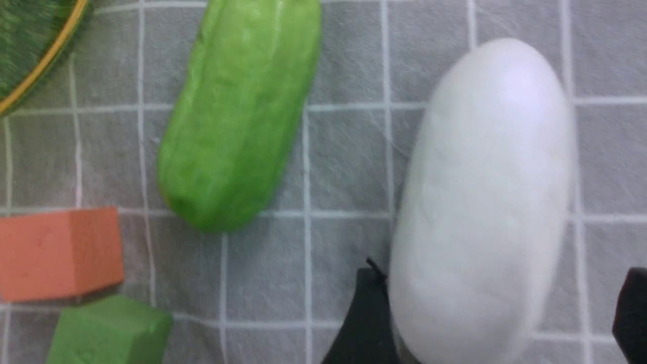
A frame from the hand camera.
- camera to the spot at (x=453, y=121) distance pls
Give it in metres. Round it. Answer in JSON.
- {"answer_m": 0.15}
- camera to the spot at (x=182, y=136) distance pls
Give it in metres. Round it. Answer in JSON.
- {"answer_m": 0.18}
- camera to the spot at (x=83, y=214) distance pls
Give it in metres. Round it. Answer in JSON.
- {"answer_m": 0.21}
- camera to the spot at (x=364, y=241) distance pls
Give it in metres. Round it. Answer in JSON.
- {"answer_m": 0.21}
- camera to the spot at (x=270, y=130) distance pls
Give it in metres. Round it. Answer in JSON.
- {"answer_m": 0.19}
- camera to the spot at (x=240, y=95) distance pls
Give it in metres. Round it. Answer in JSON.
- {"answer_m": 0.18}
